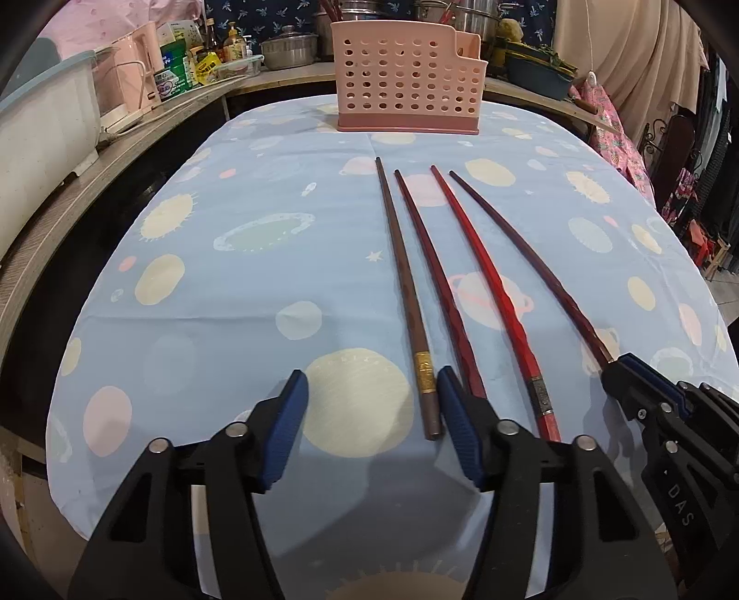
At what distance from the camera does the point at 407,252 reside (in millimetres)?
171

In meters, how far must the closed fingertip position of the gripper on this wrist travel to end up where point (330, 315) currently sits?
0.04

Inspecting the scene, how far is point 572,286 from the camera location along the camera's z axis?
0.15 m

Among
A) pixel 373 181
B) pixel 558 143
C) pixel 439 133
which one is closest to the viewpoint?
pixel 373 181

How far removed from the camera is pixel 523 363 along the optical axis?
0.12 metres

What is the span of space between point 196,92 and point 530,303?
2.321 feet

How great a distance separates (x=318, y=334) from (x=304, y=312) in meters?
0.02

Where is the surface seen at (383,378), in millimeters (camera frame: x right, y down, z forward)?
(6, 36, 124)

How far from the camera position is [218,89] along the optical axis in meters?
0.37

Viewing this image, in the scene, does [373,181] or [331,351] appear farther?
[373,181]

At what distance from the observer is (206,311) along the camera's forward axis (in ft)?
0.48

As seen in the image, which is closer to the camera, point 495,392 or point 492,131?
point 495,392

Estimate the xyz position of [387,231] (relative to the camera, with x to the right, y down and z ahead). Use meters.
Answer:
(0.011, -0.045, 0.183)

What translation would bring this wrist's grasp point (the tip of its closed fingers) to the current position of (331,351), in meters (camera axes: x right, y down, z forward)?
(-0.018, -0.010, 0.002)

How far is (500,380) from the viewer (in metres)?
0.12

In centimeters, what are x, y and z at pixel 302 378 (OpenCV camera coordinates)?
(-2.8, 3.3, 11.3)

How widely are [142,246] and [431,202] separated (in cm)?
24.9

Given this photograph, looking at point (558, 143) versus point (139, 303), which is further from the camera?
point (558, 143)

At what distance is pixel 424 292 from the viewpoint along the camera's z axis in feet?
0.50

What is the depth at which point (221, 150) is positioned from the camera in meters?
0.29

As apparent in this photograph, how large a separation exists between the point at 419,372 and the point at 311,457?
0.06 meters

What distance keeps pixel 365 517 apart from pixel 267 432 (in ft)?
0.18

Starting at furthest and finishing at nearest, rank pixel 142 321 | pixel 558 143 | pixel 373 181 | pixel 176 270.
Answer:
pixel 558 143
pixel 373 181
pixel 176 270
pixel 142 321

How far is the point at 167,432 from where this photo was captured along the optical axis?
0.336 feet

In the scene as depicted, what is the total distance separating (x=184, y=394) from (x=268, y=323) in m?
0.06

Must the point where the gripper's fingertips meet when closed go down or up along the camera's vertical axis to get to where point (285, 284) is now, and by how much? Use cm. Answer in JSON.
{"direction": "up", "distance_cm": 4.3}

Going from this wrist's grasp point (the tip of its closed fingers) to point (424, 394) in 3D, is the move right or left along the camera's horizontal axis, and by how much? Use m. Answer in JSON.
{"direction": "right", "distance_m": 0.024}
